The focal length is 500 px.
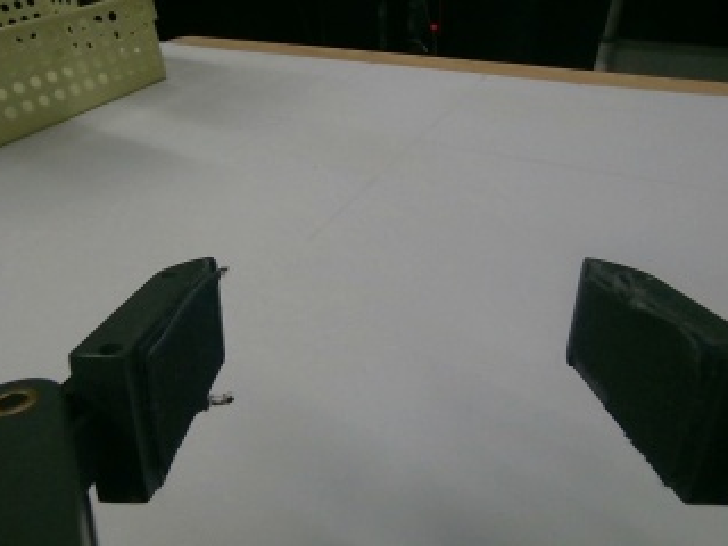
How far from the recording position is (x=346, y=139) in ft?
1.18

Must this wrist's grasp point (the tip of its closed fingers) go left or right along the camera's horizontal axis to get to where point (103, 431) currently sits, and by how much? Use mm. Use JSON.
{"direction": "left", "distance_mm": 42}

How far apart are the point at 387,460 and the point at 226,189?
0.21m

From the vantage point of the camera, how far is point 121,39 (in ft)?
1.50

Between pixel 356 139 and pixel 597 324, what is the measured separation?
0.967 feet

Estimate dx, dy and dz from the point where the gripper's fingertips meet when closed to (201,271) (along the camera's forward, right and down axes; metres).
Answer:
(-0.023, -0.037, -0.007)

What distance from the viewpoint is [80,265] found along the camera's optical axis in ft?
0.86

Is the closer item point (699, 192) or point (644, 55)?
point (699, 192)

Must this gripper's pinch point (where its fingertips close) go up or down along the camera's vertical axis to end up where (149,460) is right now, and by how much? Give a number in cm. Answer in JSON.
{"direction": "down", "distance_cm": 2.0}

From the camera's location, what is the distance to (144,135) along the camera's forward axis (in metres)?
0.40

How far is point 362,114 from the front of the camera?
39.6 cm

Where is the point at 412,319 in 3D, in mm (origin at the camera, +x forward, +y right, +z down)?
(214, 21, 20)

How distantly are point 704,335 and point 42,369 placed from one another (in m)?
0.23

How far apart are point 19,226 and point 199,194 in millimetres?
110

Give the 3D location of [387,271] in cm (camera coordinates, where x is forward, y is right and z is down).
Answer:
(24.1, 1.1, -0.1)

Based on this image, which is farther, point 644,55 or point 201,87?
point 644,55

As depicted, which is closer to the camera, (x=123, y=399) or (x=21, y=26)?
(x=123, y=399)

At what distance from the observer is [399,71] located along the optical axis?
1.547 feet

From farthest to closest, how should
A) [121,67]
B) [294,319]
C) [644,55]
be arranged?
[644,55] > [121,67] > [294,319]

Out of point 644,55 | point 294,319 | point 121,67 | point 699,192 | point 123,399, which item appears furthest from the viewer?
point 644,55

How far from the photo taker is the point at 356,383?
0.622ft

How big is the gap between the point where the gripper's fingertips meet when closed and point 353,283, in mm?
124

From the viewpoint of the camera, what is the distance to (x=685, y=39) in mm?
1362

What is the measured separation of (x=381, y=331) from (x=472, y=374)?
4.2cm

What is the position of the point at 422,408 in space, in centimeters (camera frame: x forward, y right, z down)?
(17.9, 2.1, 4.9)

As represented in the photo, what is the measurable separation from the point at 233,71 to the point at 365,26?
1177 mm

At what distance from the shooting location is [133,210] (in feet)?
0.99
